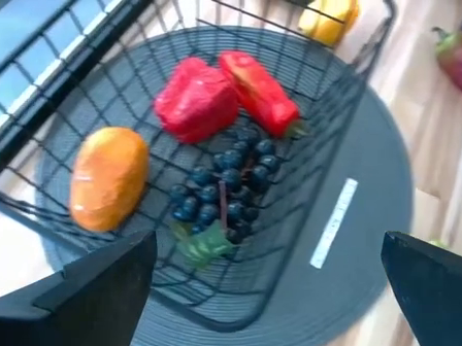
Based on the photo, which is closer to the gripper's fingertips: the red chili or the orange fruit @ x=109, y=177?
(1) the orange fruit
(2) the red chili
(1) the orange fruit
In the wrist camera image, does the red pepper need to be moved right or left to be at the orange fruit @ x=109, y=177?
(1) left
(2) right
(1) left
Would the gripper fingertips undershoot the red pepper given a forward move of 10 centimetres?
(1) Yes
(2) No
(1) Yes
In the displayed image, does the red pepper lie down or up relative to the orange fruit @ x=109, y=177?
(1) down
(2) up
(2) up
